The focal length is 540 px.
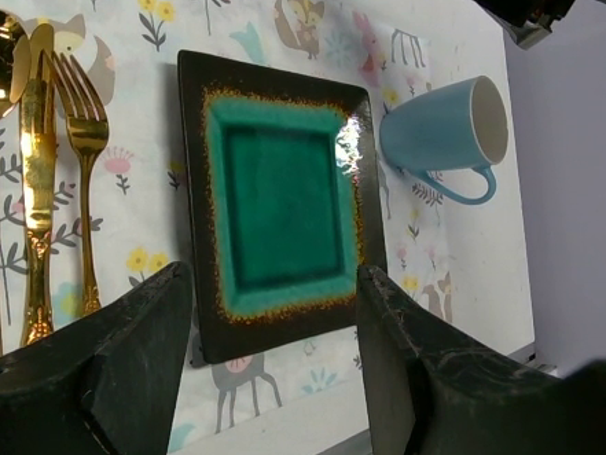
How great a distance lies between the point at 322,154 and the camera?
0.463 meters

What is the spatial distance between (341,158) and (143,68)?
192mm

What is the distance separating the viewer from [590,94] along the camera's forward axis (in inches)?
31.53

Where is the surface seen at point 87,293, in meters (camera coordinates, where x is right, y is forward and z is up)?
(-0.124, 0.308, -0.038)

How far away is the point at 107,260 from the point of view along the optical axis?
32.2 cm

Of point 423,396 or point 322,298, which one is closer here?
point 423,396

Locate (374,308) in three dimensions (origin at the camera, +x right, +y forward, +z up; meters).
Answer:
(0.015, 0.113, -0.017)

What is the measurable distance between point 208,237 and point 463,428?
0.316m

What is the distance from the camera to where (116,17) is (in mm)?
338

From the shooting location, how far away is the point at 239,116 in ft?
1.289

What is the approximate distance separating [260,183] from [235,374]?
141mm

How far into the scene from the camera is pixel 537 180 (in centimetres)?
85.5

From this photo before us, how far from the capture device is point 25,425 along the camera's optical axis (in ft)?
0.197

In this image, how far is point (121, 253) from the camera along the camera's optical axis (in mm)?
330

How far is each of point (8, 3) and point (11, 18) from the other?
1.12 inches

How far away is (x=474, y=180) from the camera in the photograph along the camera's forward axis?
69.8cm

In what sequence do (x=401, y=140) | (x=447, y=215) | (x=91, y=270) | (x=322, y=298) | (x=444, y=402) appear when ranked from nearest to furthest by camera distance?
(x=444, y=402) → (x=91, y=270) → (x=322, y=298) → (x=401, y=140) → (x=447, y=215)

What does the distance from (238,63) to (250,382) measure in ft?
0.760

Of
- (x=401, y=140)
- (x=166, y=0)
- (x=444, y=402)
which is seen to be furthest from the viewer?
(x=401, y=140)

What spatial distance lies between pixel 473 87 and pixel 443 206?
0.186 m

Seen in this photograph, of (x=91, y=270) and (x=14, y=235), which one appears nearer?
(x=14, y=235)

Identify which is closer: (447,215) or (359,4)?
(359,4)

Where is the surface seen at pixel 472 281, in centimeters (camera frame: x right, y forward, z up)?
(21.0, 67.7, -6.7)
